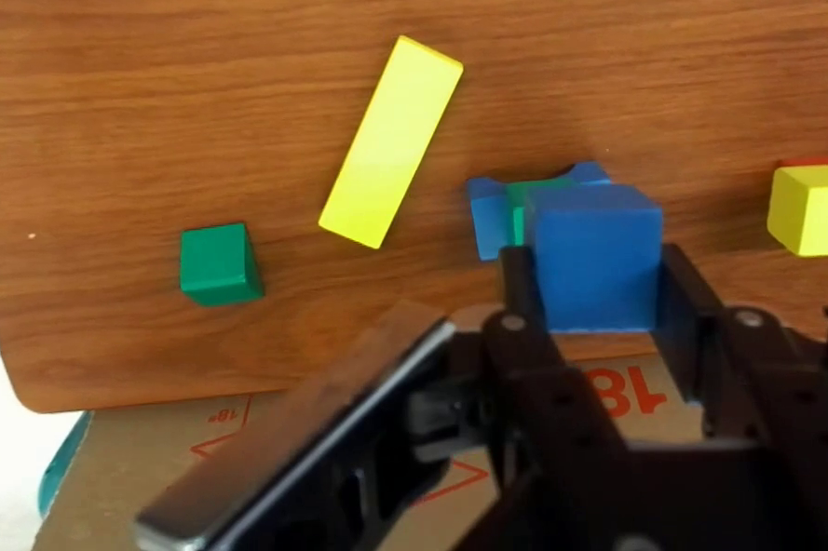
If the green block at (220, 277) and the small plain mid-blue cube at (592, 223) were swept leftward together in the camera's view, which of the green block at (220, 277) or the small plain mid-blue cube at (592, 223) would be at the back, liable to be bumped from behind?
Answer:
the small plain mid-blue cube
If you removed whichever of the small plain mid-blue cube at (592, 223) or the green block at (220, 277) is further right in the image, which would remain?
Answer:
the green block
